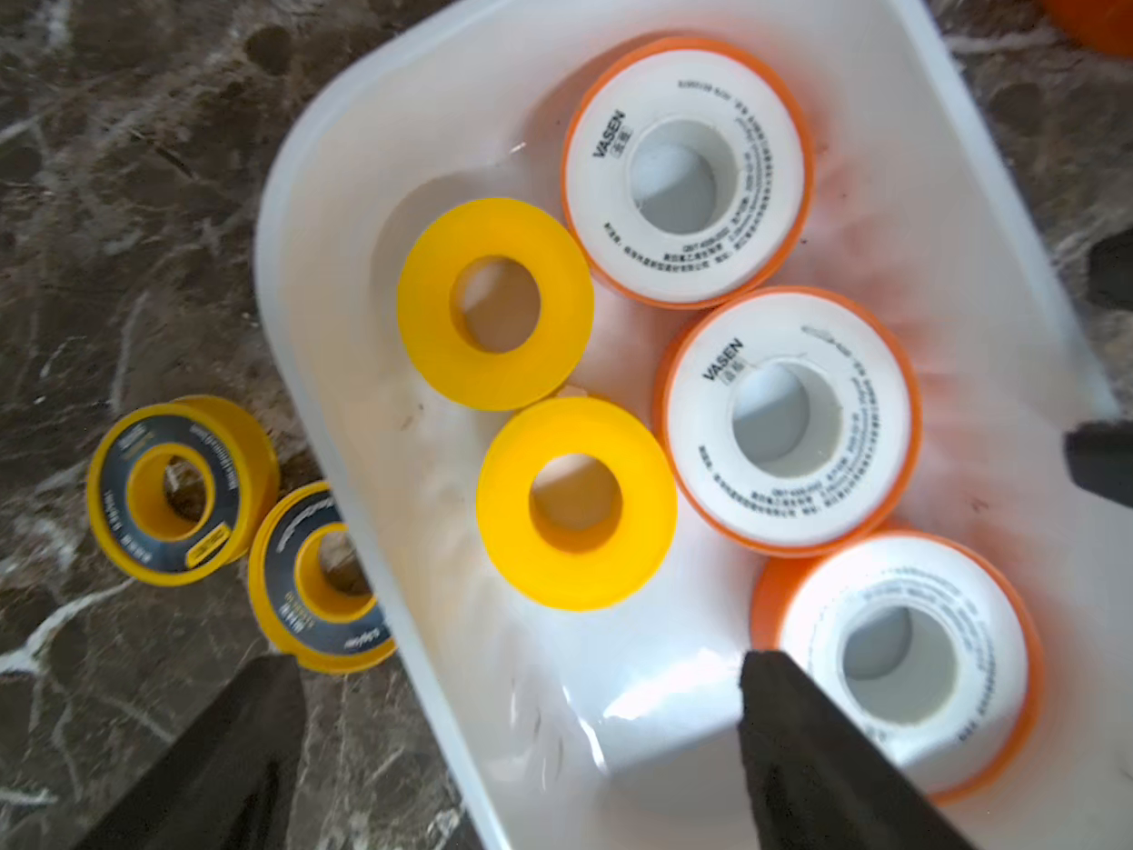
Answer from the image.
Q1. If you listed the objects in the order a Hebrew reader scans a line, which comes last, the plain yellow plastic tape spool at x=483, y=232 or the orange sealing tape spool at x=950, y=656?
A1. the plain yellow plastic tape spool

Q2. Name the side of the orange sealing tape spool at x=950, y=656 where the plain yellow plastic tape spool at x=483, y=232 isn't, right or left.
A2. right

